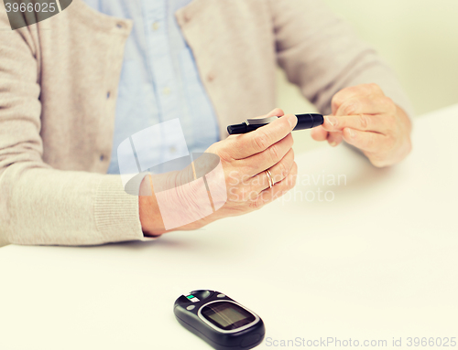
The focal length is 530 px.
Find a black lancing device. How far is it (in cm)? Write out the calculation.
Location: (263, 121)
Edge pixels: (227, 128), (323, 119)
Size in the image = √((323 − 227)² + (128 − 119)²) = 96 px
True size ≈ 10.5 cm
Distance from the camera = focal length × true size / size in the image = 530 × 10.5 / 96 = 58.0 cm
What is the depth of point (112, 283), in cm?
52.3
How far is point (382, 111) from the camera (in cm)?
66.9
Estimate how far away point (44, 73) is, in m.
0.682
